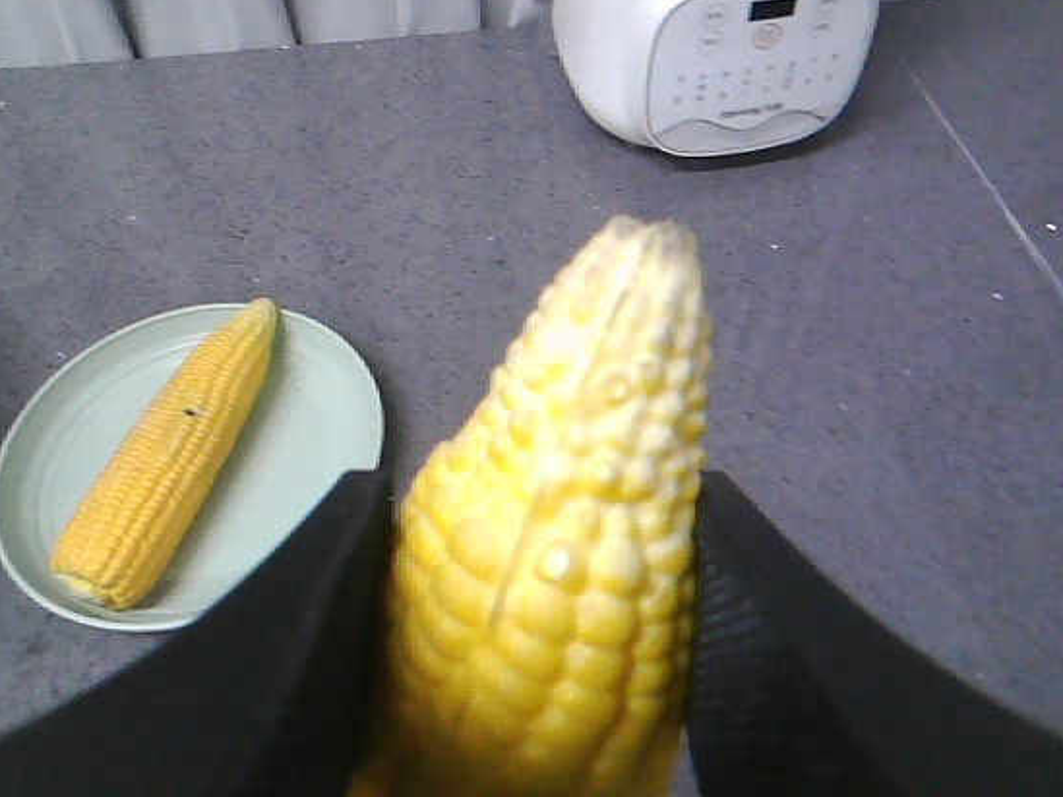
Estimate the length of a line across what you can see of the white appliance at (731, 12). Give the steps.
Physical size ≈ 22.6 cm
Opposite edges: (552, 12), (876, 12)
Size in the image = 876 - 552 = 324 px
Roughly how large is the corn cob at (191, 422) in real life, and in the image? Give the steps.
Physical size ≈ 18.3 cm
Opposite edges: (85, 596), (268, 299)
Size in the image = sqrt((268 - 85)^2 + (596 - 299)^2) = 349 px
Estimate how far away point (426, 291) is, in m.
0.615
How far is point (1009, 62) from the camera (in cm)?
77.2
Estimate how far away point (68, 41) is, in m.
0.770
